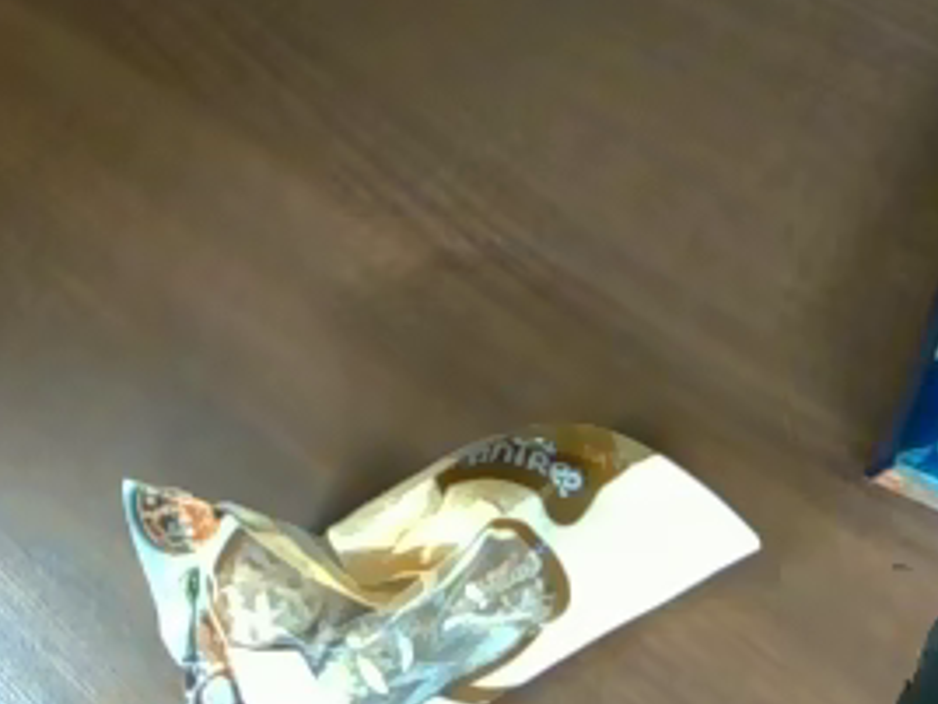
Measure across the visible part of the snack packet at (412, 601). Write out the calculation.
True size: about 20.0 cm
Opposite edges: (182, 669), (729, 508)
Size in the image = sqrt((729 - 182)^2 + (669 - 508)^2) = 570 px
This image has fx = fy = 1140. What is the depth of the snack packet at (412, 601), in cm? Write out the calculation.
Depth = focal length * true size / size in the image = 1140 * 20.0 / 570 = 40.0 cm
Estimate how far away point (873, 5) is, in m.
0.462
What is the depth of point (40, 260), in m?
0.515
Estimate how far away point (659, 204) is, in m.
0.458
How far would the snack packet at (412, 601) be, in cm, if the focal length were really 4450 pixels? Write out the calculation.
Depth = focal length * true size / size in the image = 4450 * 20.0 / 570 = 156.1 cm
